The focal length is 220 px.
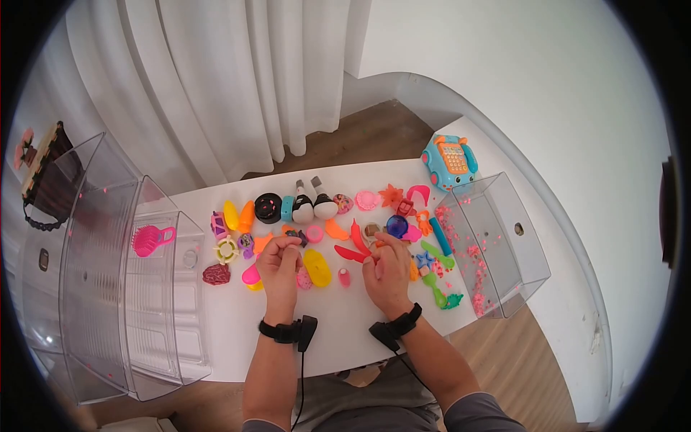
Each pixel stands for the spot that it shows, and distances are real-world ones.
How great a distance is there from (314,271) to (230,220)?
0.220 m

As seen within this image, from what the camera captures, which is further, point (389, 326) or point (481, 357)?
point (481, 357)

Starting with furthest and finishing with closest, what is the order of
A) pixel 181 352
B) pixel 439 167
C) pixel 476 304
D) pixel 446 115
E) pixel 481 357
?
pixel 446 115 → pixel 481 357 → pixel 439 167 → pixel 476 304 → pixel 181 352

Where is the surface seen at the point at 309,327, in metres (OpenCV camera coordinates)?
(-0.054, 0.208, 0.364)

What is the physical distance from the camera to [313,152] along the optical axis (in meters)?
1.350

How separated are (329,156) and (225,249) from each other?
101.7 cm

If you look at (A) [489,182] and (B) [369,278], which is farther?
(A) [489,182]

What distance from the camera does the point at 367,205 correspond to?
0.522 meters

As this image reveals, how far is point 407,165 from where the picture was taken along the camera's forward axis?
600 millimetres

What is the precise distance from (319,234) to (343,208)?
0.084 m

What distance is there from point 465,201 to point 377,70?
2.913 ft

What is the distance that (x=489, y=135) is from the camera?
45.04 inches

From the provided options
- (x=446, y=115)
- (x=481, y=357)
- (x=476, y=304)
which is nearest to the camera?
(x=476, y=304)

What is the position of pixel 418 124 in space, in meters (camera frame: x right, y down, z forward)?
(0.642, -0.729, 1.628)

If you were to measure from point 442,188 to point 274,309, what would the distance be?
493 millimetres

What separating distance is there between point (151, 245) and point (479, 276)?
0.728 m

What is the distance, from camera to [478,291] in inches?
17.54

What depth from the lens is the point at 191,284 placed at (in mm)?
392

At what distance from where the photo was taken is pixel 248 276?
418 millimetres

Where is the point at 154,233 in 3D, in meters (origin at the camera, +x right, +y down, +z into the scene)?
(-0.336, 0.037, 0.296)

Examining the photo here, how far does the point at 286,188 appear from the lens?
1.677 feet

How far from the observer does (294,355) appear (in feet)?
1.122

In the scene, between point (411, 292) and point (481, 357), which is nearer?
point (411, 292)
